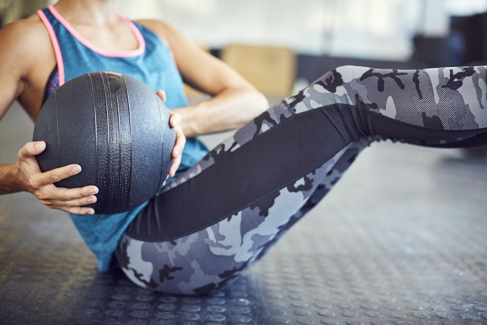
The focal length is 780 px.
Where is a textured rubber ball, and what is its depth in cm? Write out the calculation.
Position in the image: (107, 138)
Edge pixels: (57, 89), (158, 188)
Size in the image = sqrt((158 - 57)**2 + (188 - 89)**2) = 141 px
Actual size ~ 23.4 cm
Depth = focal length * actual size / size in the image = 780 * 23.4 / 141 = 129.4 cm
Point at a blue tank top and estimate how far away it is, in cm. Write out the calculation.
Position in the image: (129, 64)
Edge pixels: (107, 269), (119, 15)
Size in the image = sqrt((119 - 107)**2 + (269 - 15)**2) = 254 px
Actual size ~ 49.1 cm
Depth = focal length * actual size / size in the image = 780 * 49.1 / 254 = 150.8 cm
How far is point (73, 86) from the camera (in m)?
1.308
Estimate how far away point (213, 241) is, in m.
1.400
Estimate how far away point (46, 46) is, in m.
1.459
